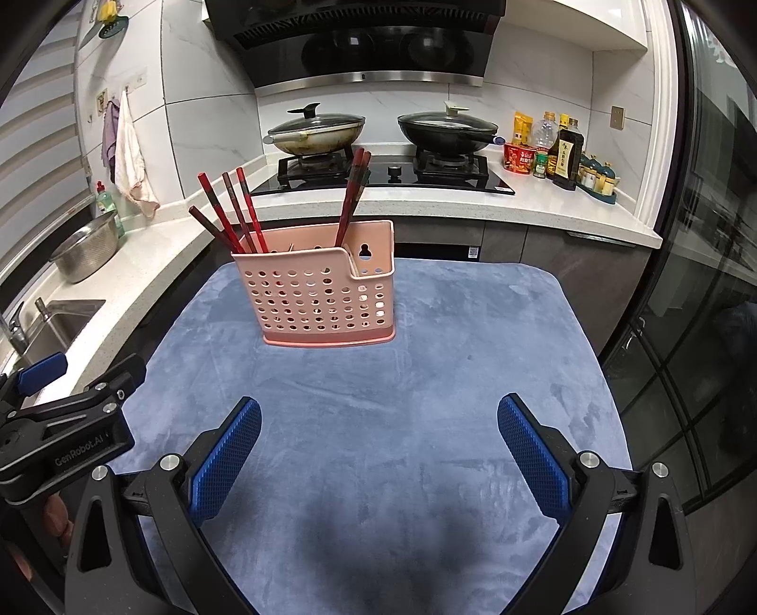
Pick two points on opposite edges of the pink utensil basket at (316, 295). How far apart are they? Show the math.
Actual span ≈ 15.9 cm
Edges: (312, 225), (320, 347)
Apparent span = √((320 − 312)² + (347 − 225)²) = 122 px
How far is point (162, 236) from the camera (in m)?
0.595
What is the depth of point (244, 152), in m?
0.921
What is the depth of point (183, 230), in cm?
60.5
